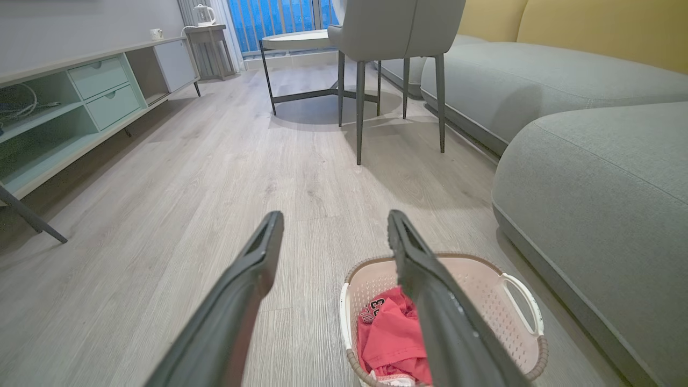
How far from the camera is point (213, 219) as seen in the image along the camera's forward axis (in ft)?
2.969

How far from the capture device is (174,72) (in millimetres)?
1944

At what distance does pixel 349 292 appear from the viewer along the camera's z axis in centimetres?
47.8

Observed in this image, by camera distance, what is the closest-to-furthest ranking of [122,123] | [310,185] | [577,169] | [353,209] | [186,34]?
[577,169]
[353,209]
[310,185]
[122,123]
[186,34]

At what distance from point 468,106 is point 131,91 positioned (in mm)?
1796

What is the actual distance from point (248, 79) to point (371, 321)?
2.905 metres

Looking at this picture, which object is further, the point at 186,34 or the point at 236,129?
the point at 186,34

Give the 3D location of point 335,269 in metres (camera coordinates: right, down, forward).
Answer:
(-0.017, 0.224, 0.694)

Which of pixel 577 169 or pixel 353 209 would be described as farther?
pixel 353 209

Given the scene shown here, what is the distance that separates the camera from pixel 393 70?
2.165 metres

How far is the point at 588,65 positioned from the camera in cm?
89.5

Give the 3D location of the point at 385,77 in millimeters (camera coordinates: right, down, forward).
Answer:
(395, -973, 2384)

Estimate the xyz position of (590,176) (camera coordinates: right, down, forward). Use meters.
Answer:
(0.430, -0.013, 0.439)

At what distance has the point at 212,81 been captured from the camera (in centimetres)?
290.5

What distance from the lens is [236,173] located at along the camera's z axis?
1.154m

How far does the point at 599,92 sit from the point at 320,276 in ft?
3.001

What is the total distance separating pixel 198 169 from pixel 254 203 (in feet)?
1.483

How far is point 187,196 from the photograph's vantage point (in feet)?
3.400

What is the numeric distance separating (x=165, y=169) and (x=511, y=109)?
1.501 metres

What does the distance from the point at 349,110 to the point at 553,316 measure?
4.813ft

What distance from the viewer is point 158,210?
0.972 meters

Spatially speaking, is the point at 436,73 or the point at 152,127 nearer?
the point at 436,73

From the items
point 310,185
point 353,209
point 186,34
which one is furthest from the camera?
point 186,34
